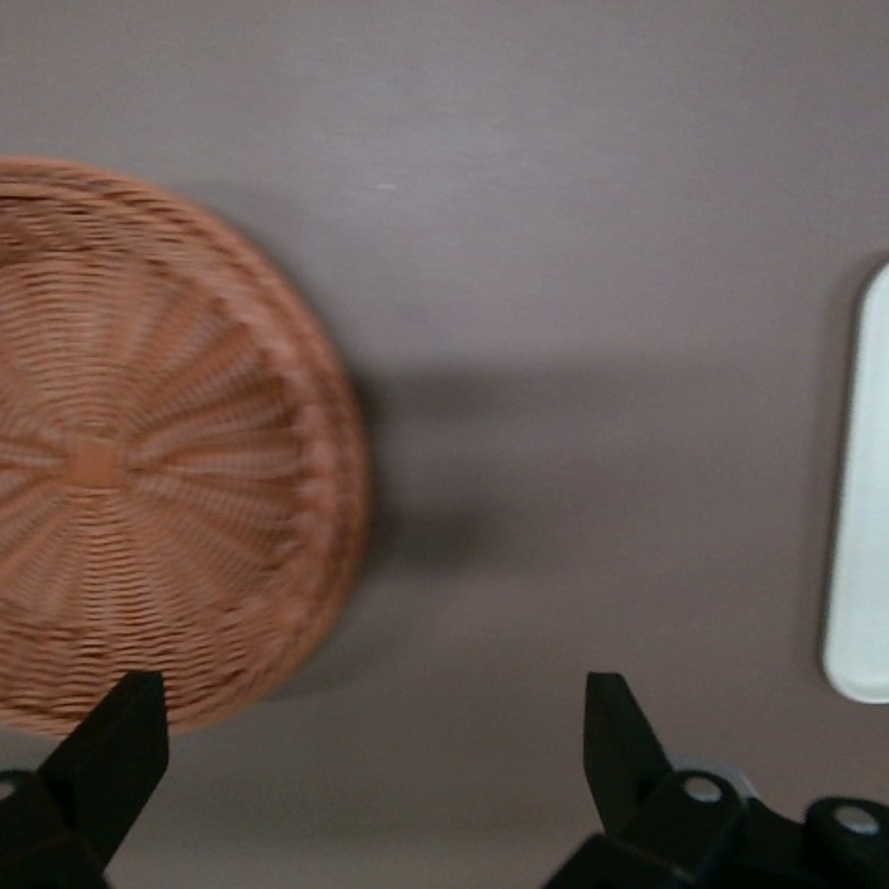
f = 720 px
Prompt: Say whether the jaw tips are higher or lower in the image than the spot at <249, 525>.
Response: lower

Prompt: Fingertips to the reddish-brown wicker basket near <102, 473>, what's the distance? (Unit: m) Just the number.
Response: 0.283

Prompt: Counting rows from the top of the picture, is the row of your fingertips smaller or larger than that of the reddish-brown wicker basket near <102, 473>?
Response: larger

